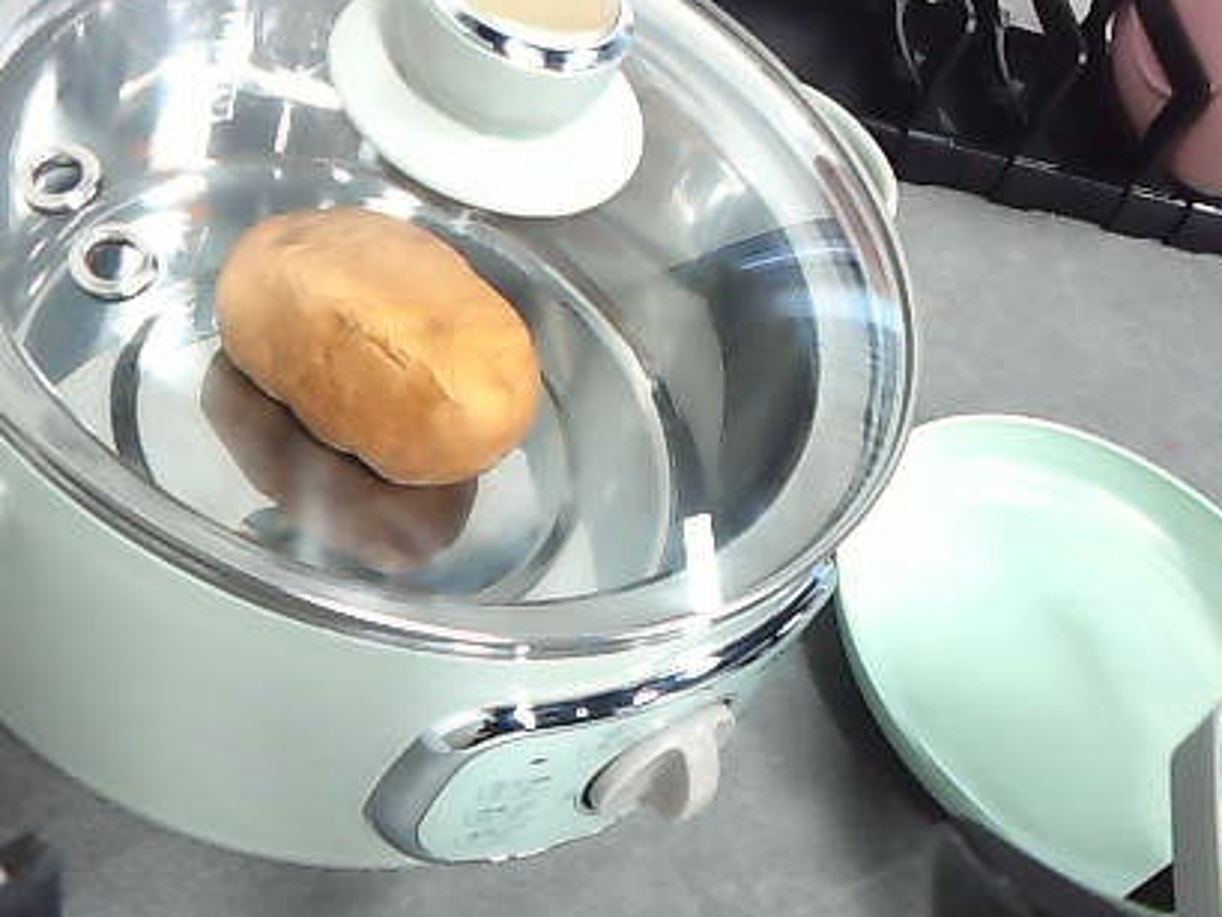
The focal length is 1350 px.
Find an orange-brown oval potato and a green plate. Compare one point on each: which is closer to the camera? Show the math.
Orange-brown oval potato: at (363, 321), depth ≈ 34.4 cm
Green plate: at (1053, 604), depth ≈ 51.1 cm
Depths: 34.4 < 51.1
Closer: orange-brown oval potato
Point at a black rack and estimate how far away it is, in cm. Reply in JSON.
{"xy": [987, 106], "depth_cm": 63.4}
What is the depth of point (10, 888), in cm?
11.3
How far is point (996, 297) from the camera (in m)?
0.604
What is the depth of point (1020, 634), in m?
0.496
